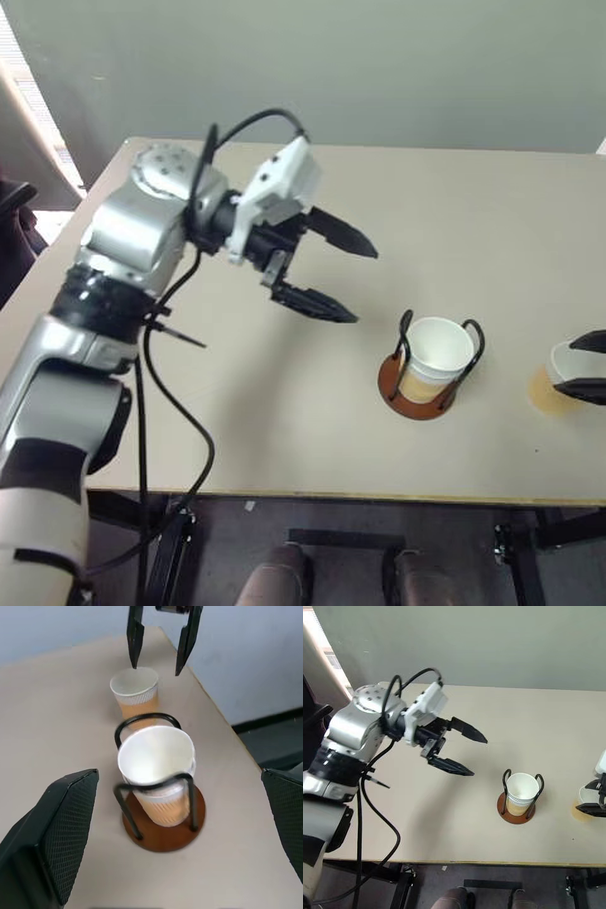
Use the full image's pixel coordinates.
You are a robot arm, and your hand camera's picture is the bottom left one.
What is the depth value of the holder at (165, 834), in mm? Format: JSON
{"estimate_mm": 283}
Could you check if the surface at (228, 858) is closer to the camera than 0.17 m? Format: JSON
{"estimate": false}
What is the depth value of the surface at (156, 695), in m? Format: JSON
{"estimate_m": 0.373}
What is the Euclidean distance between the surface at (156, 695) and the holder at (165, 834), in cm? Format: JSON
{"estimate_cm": 20.1}
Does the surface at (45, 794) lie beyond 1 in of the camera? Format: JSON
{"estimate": true}
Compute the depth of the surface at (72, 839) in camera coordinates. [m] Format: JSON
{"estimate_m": 0.076}
